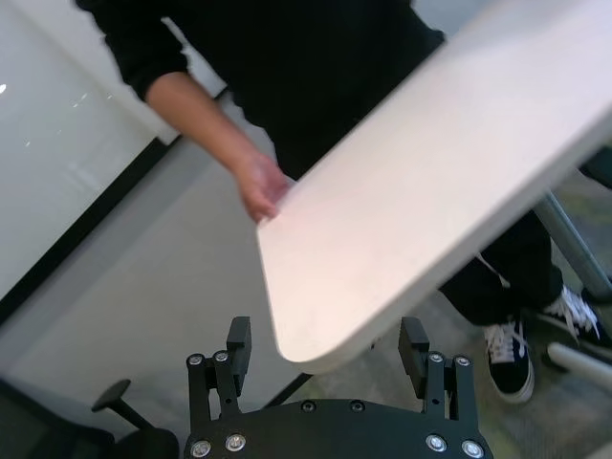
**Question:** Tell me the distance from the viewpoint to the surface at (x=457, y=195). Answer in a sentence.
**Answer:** The camera is 26.3 cm from the surface at (x=457, y=195).

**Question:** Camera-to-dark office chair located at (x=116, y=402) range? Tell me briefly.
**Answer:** Roughly 128.3 cm from the viewpoint.

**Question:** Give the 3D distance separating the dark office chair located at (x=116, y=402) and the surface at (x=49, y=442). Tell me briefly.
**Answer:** About 28.3 cm, straight-line.

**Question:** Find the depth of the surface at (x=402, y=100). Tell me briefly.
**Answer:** About 51.6 cm from the camera.

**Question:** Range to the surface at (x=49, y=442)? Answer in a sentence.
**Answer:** The surface at (x=49, y=442) sits about 129.8 cm away.

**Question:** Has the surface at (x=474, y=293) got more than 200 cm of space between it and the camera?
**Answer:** no

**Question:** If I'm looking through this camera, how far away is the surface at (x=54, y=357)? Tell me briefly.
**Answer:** Depth: 134.7 cm.

